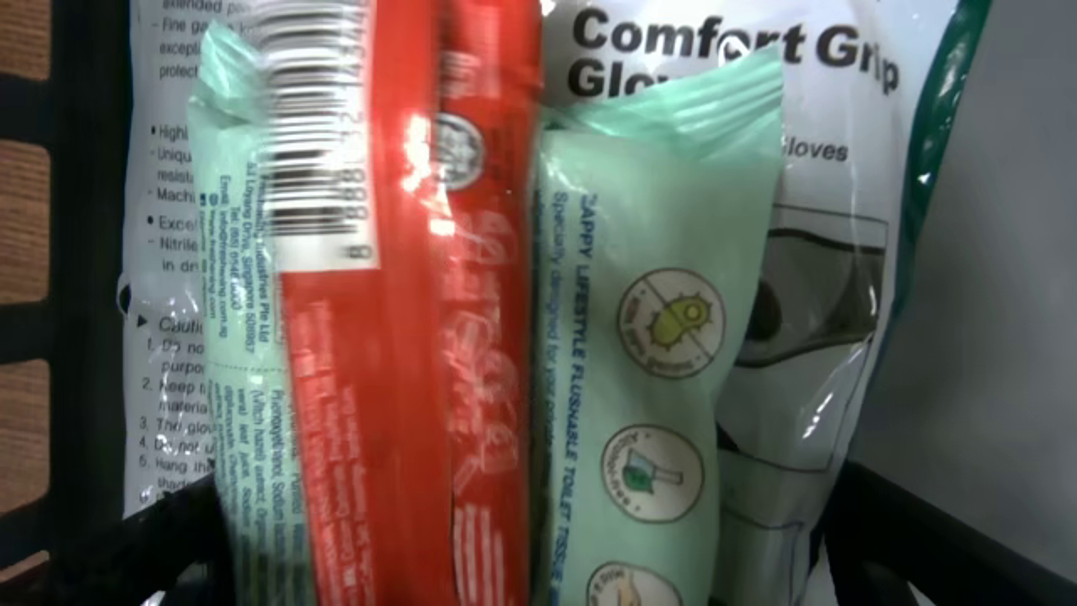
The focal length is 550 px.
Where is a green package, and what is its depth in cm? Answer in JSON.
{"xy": [660, 159], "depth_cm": 6.2}
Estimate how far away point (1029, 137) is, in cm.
8.6
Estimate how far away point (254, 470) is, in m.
0.070
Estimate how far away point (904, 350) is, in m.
0.092
